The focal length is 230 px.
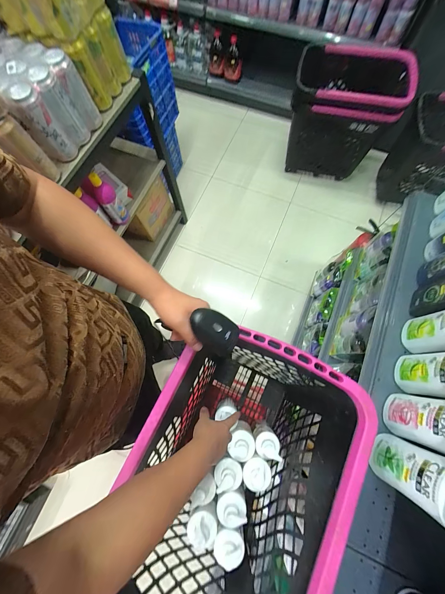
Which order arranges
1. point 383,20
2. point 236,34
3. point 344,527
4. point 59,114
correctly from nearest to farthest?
point 344,527
point 59,114
point 383,20
point 236,34

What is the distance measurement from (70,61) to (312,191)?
4.640 ft

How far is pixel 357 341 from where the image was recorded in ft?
2.40

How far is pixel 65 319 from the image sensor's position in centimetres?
27.2

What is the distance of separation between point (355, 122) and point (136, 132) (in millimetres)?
1101

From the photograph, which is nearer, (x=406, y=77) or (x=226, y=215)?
(x=406, y=77)

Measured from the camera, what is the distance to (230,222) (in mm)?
1865

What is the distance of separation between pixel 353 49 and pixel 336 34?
0.23m

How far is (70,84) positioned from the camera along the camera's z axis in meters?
0.62

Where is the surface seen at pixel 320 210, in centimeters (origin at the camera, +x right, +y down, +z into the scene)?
(67.1, -58.9, 159.0)

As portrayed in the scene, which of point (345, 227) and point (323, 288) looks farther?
point (345, 227)

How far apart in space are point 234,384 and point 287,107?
193.3cm

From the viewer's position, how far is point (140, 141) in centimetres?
118.6

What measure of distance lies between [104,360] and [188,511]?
691 mm

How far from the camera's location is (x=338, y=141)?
4.220 ft

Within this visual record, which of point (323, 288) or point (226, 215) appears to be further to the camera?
point (226, 215)

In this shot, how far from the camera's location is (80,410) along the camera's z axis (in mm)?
272

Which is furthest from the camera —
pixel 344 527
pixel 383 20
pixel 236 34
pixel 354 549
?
pixel 236 34

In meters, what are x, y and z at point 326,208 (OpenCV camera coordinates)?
(0.700, -0.593, 1.560)

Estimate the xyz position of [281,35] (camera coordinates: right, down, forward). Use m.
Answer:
(0.353, -1.553, 1.379)

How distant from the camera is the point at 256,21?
52.15 inches

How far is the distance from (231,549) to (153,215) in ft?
4.34

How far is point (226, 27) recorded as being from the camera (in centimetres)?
143.8
